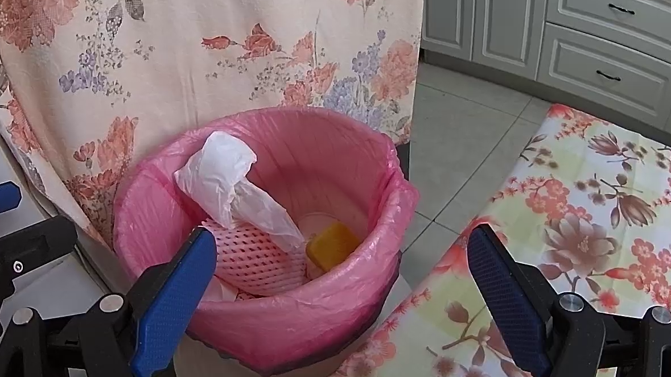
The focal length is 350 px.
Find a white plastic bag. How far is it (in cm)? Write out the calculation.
Location: (213, 177)
Endpoints: (197, 152), (304, 250)
Apparent size = sqrt((304 - 197)^2 + (250 - 152)^2) = 145 px
Actual size: about 13.8 cm
Distance = focal length * actual size / apparent size = 350 * 13.8 / 145 = 33.3 cm
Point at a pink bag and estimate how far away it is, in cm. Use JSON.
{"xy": [323, 162], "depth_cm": 37.9}
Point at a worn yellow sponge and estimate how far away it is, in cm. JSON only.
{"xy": [329, 247], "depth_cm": 32.6}
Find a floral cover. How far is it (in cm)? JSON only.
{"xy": [624, 221], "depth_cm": 26.8}
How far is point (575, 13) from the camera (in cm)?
125.0
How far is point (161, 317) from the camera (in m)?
0.072
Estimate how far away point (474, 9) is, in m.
1.623
